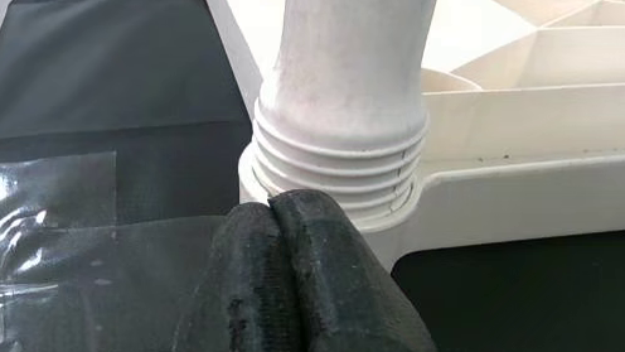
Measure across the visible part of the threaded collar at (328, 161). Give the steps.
True span ≈ 5.2 cm
Edges: (254, 154), (413, 170)
Span in pixels = √((413 - 254)² + (170 - 154)²) = 160 px
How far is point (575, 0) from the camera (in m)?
0.30
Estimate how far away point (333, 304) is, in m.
0.06
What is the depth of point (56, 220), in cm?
19.8
